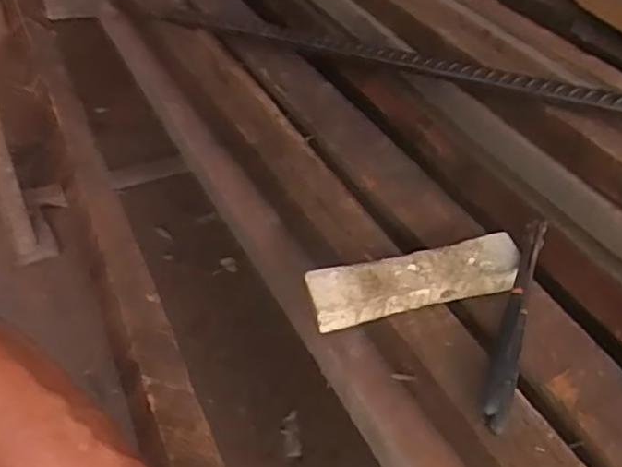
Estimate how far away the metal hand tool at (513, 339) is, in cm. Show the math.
Edge pixels: (534, 220), (492, 432)
True size across the view ~ 18.4 cm
Size in pixels = sqrt((534 - 492)**2 + (432 - 220)**2) = 216 px
Focal length ~ 660 px
Distance = focal length * true size / size in pixels = 660 * 18.4 / 216 = 56.2 cm
